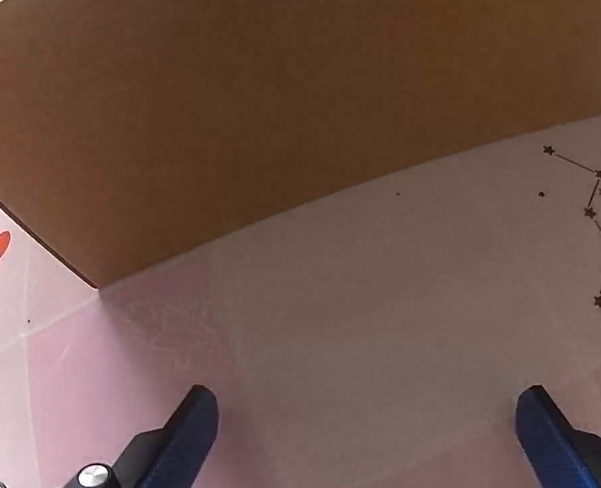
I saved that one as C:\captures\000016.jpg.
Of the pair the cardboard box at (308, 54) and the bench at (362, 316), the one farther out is the bench.
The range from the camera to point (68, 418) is one hundred twenty-seven millimetres.
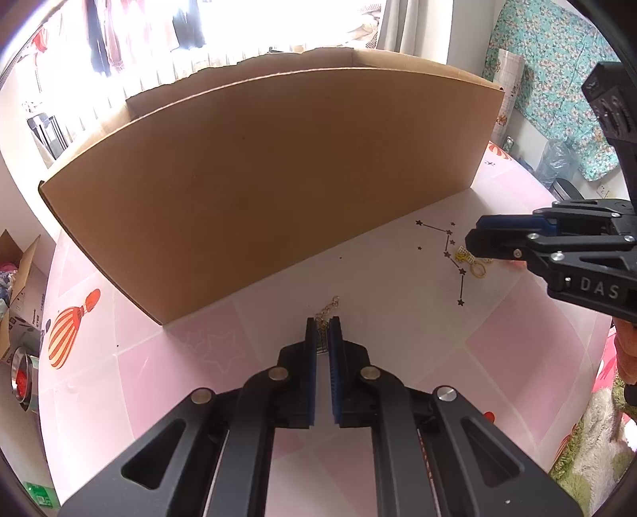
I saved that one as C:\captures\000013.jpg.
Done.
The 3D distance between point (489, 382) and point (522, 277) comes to ninety-three millimetres.
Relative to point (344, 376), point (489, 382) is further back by twenty-three millimetres.
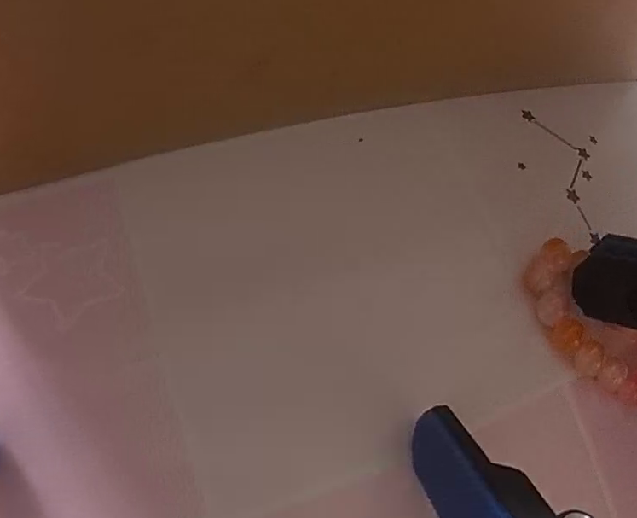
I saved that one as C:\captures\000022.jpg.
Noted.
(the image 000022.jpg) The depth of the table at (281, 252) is one hundred thirty-three millimetres.
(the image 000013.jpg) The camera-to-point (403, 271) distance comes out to one hundred forty-nine millimetres.
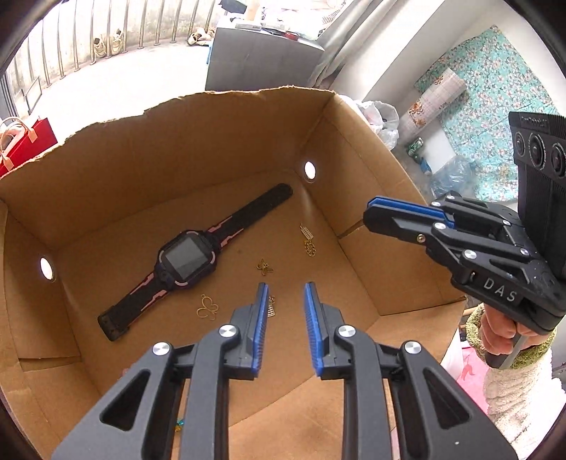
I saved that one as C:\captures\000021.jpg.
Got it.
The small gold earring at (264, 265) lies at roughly one hundred ninety-seven millimetres from the camera.
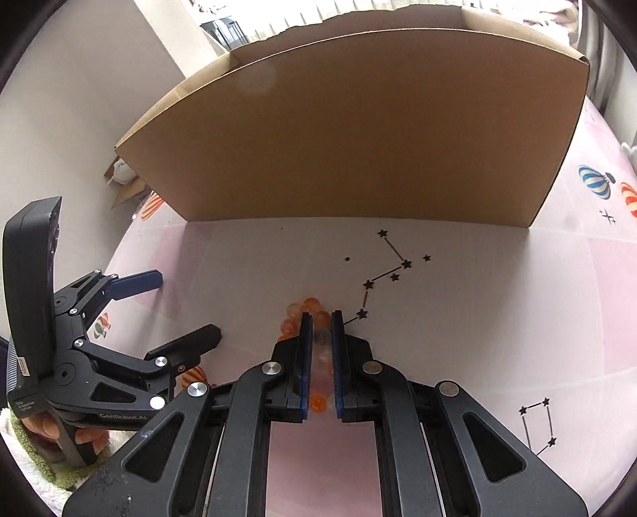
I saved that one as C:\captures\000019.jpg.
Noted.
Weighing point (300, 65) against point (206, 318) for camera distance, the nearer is point (300, 65).
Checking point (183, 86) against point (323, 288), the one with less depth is point (323, 288).
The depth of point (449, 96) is sixty-five millimetres.
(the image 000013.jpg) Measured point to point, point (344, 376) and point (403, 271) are ninety millimetres apart.
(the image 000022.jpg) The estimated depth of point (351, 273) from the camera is one hundred thirty-four millimetres.
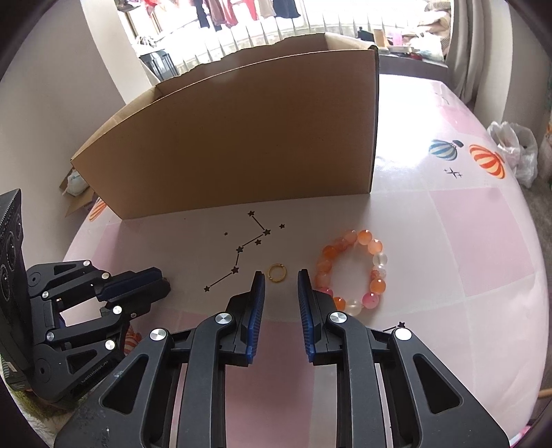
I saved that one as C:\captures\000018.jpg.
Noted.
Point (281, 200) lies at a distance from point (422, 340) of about one hundred forty-seven millimetres.
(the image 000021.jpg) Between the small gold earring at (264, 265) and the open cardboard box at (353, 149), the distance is one hundred thirty-two millimetres.
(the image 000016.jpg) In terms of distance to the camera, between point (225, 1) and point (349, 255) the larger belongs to point (349, 255).
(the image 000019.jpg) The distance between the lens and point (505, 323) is ninety-seven millimetres.
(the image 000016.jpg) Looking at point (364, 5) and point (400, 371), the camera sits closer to point (364, 5).
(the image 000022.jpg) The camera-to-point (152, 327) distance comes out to one hundred seventeen millimetres.
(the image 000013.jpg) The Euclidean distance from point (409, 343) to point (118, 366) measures one hundred eighty-two millimetres.
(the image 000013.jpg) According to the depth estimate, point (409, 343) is one hundred twenty-one millimetres from the camera.
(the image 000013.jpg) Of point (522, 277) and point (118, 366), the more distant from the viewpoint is point (522, 277).
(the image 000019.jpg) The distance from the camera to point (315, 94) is seventy-nine millimetres.
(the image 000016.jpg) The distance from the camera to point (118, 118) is ninety-six millimetres.
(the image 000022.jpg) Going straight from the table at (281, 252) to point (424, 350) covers forty-four millimetres.
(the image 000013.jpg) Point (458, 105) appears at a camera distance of one hundred eight millimetres.
